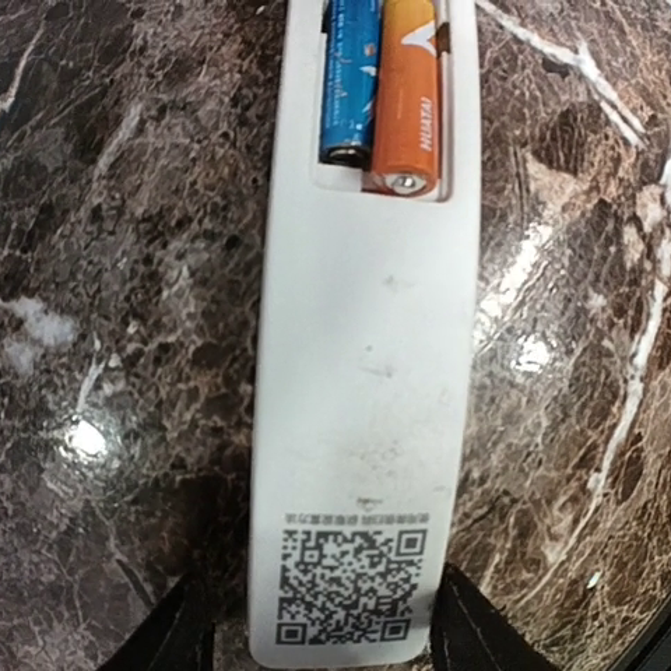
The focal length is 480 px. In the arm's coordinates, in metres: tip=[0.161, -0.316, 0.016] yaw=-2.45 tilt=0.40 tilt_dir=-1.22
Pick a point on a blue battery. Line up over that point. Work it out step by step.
Blue battery: at (355, 20)
Spot straight below the gripper: (322, 592)
Error right in the picture ≈ 0.005 m
Error up in the picture ≈ 0.111 m
Picture right, in the arm's axes = (cos(yaw), sin(yaw)) = (cos(-2.45), sin(-2.45)) = (-0.770, -0.638)
Picture up, in the arm's axes = (-sin(yaw), cos(yaw)) = (0.638, -0.770)
Move = error right × picture right + error up × picture up = 0.005 × (-0.770, -0.638) + 0.111 × (0.638, -0.770) = (0.067, -0.089) m
New position = tip + move = (0.161, -0.316) + (0.067, -0.089) = (0.228, -0.405) m
Distance to move = √(0.067² + (-0.089)²) = 0.111 m
Already lined up (within 0.02 m)? 0.111 ≥ 0.02, so no
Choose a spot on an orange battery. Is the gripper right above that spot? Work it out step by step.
Orange battery: at (408, 105)
Spot straight below the gripper: (322, 592)
Error right in the picture ≈ 0.012 m
Error up in the picture ≈ 0.091 m
Picture right, in the arm's axes = (cos(yaw), sin(yaw)) = (cos(-2.45), sin(-2.45)) = (-0.770, -0.638)
Picture up, in the arm's axes = (-sin(yaw), cos(yaw)) = (0.638, -0.770)
Move = error right × picture right + error up × picture up = 0.012 × (-0.770, -0.638) + 0.091 × (0.638, -0.770) = (0.049, -0.078) m
New position = tip + move = (0.161, -0.316) + (0.049, -0.078) = (0.210, -0.394) m
Distance to move = √(0.049² + (-0.078)²) = 0.092 m
Lined up (within 0.02 m)? 0.092 ≥ 0.02, so no
